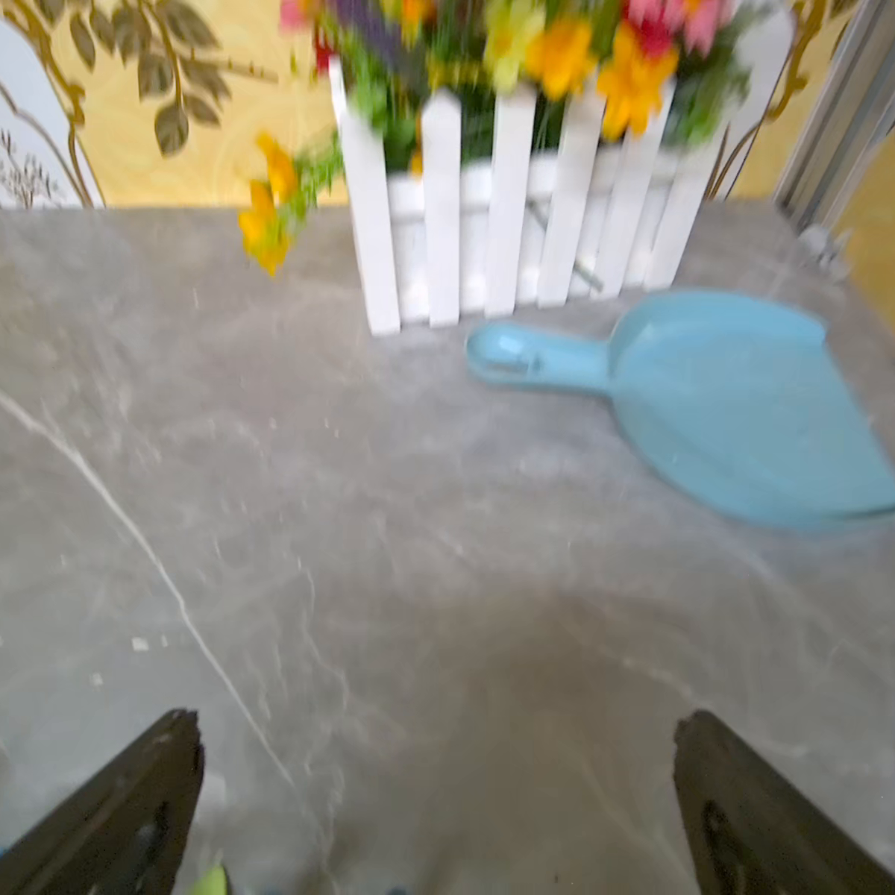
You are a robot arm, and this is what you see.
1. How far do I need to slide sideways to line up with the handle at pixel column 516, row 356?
Measured sideways from the fingers, the position of the handle at pixel column 516, row 356 is 0.042 metres right.
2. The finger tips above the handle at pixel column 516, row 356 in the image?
No.
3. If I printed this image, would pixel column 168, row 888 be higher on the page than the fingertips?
No.
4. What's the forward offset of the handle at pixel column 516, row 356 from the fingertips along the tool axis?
The forward offset of the handle at pixel column 516, row 356 from the gripper's fingertips along the gripper's pointing direction is 0.184 metres.
